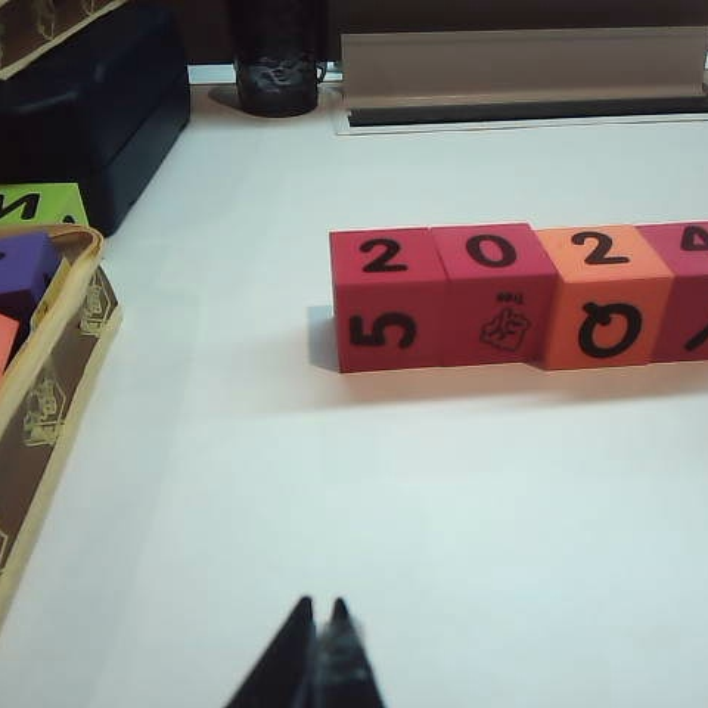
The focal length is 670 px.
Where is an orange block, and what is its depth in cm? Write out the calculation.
Position in the image: (614, 286)
Endpoints: (605, 227), (609, 365)
Apparent size = sqrt((609 - 605)**2 + (365 - 227)**2) = 138 px
Real size ~ 6.8 cm
Distance = focal length * real size / apparent size = 670 * 6.8 / 138 = 33.0 cm
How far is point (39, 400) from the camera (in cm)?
26.9
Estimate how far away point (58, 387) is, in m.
0.288
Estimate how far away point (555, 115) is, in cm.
61.9
